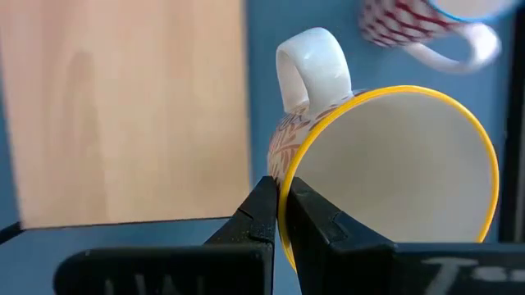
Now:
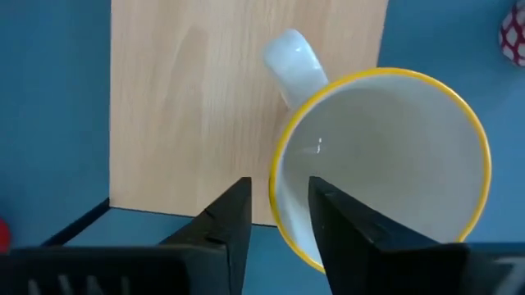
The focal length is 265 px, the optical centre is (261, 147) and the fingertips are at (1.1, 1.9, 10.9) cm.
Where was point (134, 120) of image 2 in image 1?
[37, 144]
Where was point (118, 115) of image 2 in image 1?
[20, 141]
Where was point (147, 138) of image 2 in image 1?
[52, 159]
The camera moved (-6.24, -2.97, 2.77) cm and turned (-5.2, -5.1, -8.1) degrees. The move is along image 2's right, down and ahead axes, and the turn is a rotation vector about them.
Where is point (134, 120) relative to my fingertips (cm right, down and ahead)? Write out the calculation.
Match in image 1: (37, 144)
Lens distortion: small
Corrected for the turn = (37, 144) rotated by (5.2, 5.1, 8.1) degrees = (77, 93)
Shift in x = 77 - 134 = -57 px
Pixels from centre = 77 - 261 = -184 px
Depth = (focal length × move right - pixels from centre × move ahead) / shift = (265 × (-6.24) - (-184) × 2.77) / (-57) = (-1653.6 - (-509.68)) / (-57) = -1143.92 / (-57) = 20.1 cm
Right of the camera = (x - centre x) × depth / focal length = (134 - 261) × 20.1 / 265 = -9.6 cm
Down from the camera = (y - centre y) × depth / focal length = (120 - 147) × 20.1 / 265 = -2.0 cm
Offset = (right, down, depth) - fingertips = (-9.6, -2.0, 20.1) - (1.1, 1.9, 10.9) = (-10.7, -3.9, 9.2) cm
Between the fingers? no
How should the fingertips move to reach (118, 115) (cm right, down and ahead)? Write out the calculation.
Match in image 1: (20, 141)
Lens distortion: small
Corrected for the turn = (20, 141) rotated by (5.2, 5.1, 8.1) degrees = (62, 88)
Shift in x = 62 - 118 = -56 px
Pixels from centre = 62 - 261 = -199 px
Depth = (focal length × move right - pixels from centre × move ahead) / shift = (265 × (-6.24) - (-199) × 2.77) / (-56) = (-1653.6 - (-551.23)) / (-56) = -1102.37 / (-56) = 19.7 cm
Right of the camera = (x - centre x) × depth / focal length = (118 - 261) × 19.7 / 265 = -10.6 cm
Down from the camera = (y - centre y) × depth / focal length = (115 - 147) × 19.7 / 265 = -2.4 cm
Offset = (right, down, depth) - fingertips = (-10.6, -2.4, 19.7) - (1.1, 1.9, 10.9) = (-11.7, -4.3, 8.8) cm
Between the fingers? no
